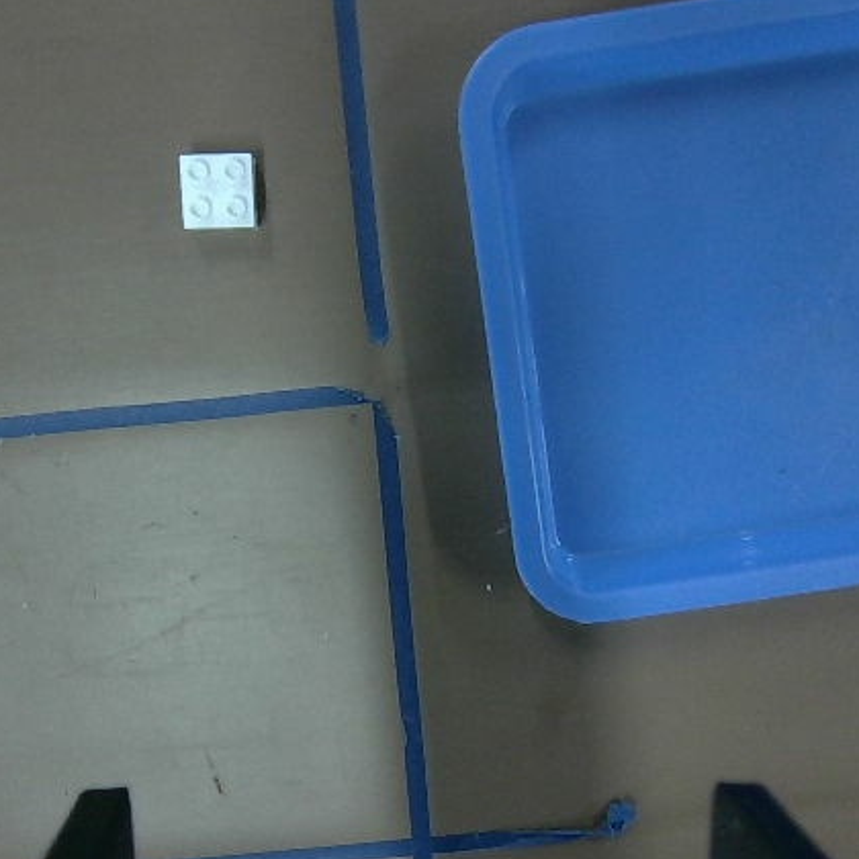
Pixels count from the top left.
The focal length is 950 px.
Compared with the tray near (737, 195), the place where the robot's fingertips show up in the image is lower.
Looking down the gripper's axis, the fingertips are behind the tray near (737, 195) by 30.0 cm.
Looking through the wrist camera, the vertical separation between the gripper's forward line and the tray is 14.6 cm up.
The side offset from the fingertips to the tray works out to 16.4 cm right.
